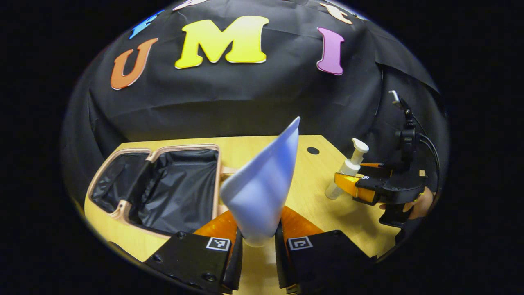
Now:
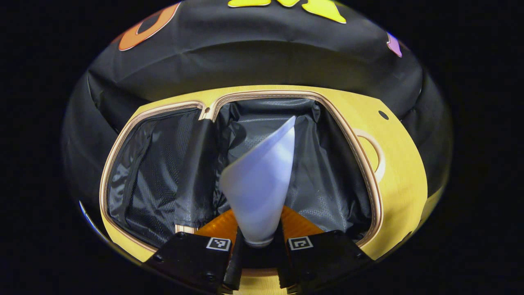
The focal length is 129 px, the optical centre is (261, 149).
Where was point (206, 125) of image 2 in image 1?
[147, 163]
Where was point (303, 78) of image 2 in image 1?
[229, 130]
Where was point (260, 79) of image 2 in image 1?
[197, 133]
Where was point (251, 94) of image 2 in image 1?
[178, 147]
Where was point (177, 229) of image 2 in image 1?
[122, 203]
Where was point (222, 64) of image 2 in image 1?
[172, 121]
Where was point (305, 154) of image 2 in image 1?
[200, 187]
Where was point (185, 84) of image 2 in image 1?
[151, 133]
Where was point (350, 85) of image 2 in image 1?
[276, 129]
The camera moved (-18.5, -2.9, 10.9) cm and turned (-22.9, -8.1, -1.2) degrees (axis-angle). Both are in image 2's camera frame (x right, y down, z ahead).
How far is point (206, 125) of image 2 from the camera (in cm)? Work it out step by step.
Same point in image 1: (147, 163)
Lens distortion: too large to triangulate
Depth ≈ 16.8 cm
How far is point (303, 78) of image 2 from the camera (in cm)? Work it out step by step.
Same point in image 1: (229, 130)
Lens distortion: too large to triangulate
Depth ≈ 32.7 cm
